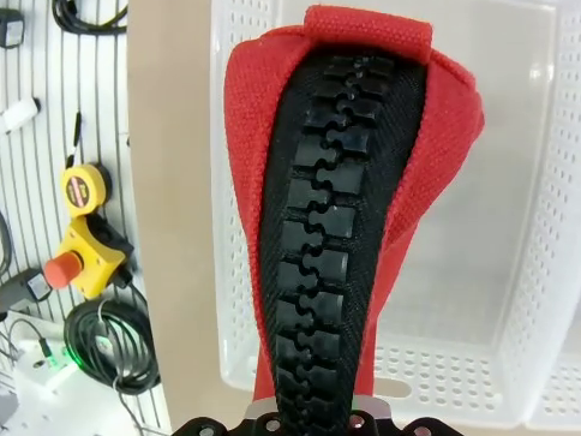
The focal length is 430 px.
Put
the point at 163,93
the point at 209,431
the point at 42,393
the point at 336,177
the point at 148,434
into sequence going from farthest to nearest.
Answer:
1. the point at 148,434
2. the point at 42,393
3. the point at 163,93
4. the point at 209,431
5. the point at 336,177

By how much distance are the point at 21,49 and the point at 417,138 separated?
2.024ft

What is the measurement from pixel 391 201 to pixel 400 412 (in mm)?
235

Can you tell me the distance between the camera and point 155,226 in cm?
35.8

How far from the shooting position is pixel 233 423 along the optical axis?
41.1 centimetres

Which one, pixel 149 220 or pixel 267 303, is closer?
pixel 267 303

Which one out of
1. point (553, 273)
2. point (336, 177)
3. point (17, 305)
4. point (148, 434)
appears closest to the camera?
point (336, 177)

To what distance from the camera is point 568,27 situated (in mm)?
213

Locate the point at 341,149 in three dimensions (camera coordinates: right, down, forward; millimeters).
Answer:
(9, -12, 75)

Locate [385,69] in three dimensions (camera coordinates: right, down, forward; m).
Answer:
(0.018, -0.030, 0.082)

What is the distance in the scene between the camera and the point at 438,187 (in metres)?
0.086

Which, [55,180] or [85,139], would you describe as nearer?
[85,139]

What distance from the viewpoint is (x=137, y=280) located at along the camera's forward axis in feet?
1.830

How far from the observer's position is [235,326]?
289 millimetres

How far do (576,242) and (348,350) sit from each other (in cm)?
19.8

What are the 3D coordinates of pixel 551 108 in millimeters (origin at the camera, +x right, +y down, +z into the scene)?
(169, -75, 244)

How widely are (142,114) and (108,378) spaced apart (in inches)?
17.48

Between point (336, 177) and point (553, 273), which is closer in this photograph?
point (336, 177)

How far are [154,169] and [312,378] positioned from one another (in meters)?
0.294

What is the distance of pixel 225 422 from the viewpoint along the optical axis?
1.357ft

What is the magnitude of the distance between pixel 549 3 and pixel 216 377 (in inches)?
16.28

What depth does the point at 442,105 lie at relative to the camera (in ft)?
0.275

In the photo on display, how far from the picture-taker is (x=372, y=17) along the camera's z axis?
0.086 metres
